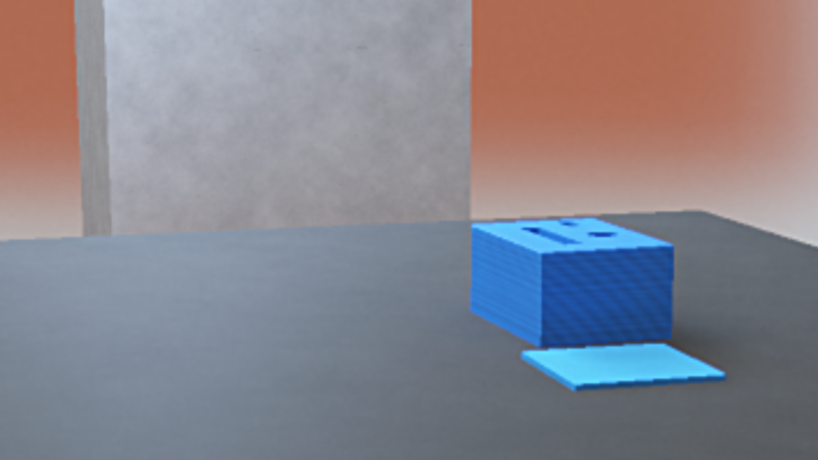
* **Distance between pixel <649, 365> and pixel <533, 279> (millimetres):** 82
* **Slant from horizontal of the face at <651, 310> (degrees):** 90
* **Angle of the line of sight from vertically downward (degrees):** 82
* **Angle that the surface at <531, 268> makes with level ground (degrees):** 90
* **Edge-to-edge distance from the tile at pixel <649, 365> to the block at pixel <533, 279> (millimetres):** 19
